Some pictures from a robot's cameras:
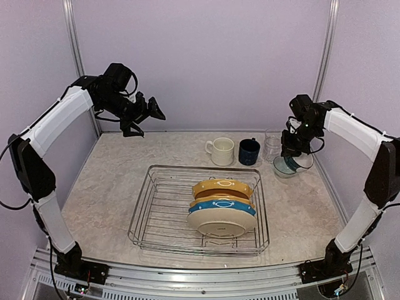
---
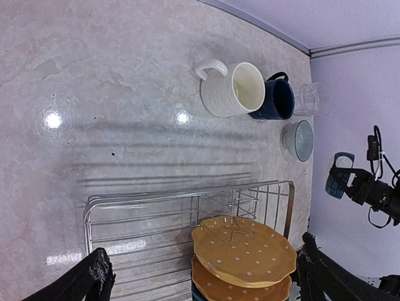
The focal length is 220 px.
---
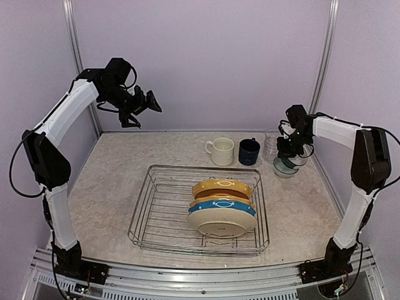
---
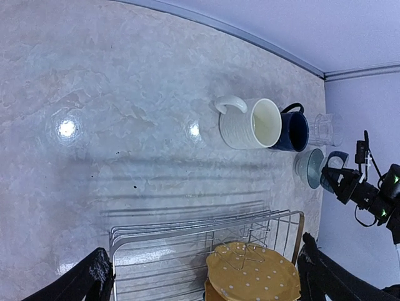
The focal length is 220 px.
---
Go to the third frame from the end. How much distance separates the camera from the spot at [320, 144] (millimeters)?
761 millimetres
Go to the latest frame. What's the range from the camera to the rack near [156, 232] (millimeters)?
370 millimetres
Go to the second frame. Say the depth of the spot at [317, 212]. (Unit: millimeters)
783 millimetres
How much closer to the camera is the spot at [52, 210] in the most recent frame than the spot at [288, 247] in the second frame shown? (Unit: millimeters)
96 millimetres
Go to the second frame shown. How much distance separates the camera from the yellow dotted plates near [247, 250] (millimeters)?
366 millimetres
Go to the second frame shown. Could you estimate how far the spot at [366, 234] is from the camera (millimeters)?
601 millimetres
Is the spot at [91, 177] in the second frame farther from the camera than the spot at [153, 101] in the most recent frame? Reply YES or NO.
NO
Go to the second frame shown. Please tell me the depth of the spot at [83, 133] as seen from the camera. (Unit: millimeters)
299 millimetres
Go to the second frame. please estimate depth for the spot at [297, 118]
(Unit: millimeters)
645 millimetres
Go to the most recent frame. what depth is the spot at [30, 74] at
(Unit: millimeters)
248 millimetres
